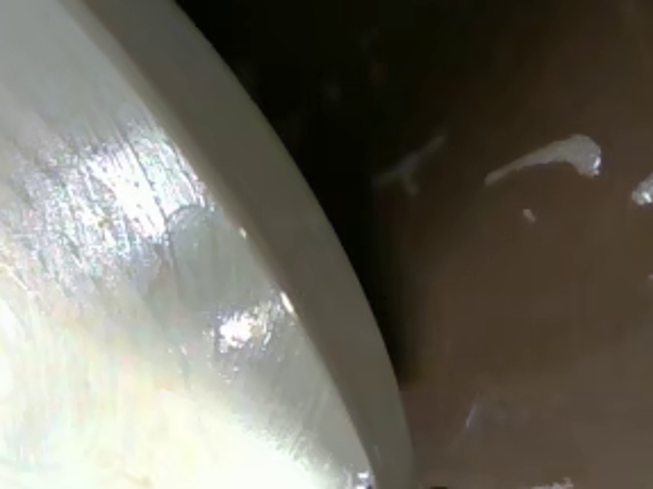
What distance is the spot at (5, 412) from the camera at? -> 13.8 cm
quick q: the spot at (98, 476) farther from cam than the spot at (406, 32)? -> yes
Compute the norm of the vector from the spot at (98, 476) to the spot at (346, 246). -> 6.8 cm
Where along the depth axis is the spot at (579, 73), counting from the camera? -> 7.6 cm
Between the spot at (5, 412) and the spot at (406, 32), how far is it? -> 10.2 cm
